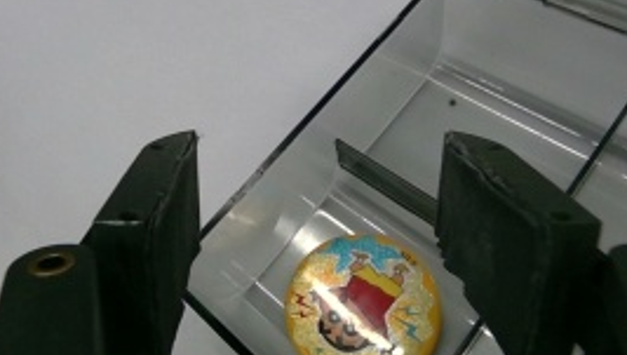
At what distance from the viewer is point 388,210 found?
0.546 feet

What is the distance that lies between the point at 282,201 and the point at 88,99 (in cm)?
11.9

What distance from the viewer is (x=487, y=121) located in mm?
176

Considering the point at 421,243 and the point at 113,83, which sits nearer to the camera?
the point at 421,243

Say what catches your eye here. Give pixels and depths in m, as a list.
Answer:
- box (341,102): 0.144 m
- round yellow badge (365,313): 0.147 m

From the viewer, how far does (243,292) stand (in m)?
0.164

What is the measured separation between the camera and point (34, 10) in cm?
25.0

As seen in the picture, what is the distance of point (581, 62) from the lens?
5.94 inches

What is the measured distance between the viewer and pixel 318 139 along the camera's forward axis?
0.475 feet

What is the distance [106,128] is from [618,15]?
181 mm

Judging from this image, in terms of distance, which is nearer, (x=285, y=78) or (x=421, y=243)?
(x=421, y=243)

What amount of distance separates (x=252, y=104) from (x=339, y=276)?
8.0 cm

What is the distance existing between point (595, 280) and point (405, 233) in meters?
0.094

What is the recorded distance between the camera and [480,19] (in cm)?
16.2

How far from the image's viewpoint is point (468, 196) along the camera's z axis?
0.277 ft

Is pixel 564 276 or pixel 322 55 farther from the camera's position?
pixel 322 55

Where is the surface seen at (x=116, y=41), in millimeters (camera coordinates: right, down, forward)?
(-92, -64, 228)

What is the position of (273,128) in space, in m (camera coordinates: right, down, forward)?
(-0.015, -0.019, 0.192)
